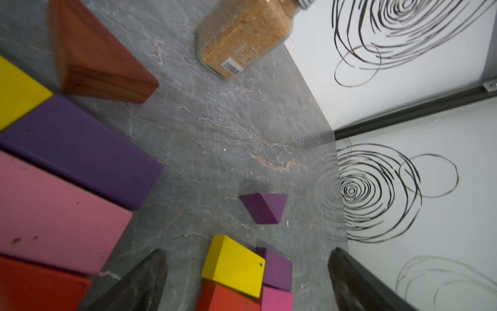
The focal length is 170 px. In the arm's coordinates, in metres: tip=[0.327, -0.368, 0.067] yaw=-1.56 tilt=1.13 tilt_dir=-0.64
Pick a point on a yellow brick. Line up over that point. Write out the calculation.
Yellow brick: at (233, 267)
Spot straight below the gripper: (184, 247)
Error right in the image ≈ 0.038 m
Error up in the image ≈ -0.016 m
Image right, in the arm's axes = (cos(yaw), sin(yaw)) = (cos(-1.56), sin(-1.56)) = (0.011, -1.000)
Image up, in the arm's axes = (-sin(yaw), cos(yaw)) = (1.000, 0.011)
Move = error right · image right + error up · image up = 0.038 · (0.011, -1.000) + (-0.016) · (1.000, 0.011) = (-0.016, -0.038) m
New position = tip + move = (0.327, -0.368) + (-0.016, -0.038) = (0.311, -0.406) m
Distance to move = √((-0.016)² + (-0.038)²) = 0.041 m
Already lined up (within 0.02 m)? 0.041 ≥ 0.02, so no
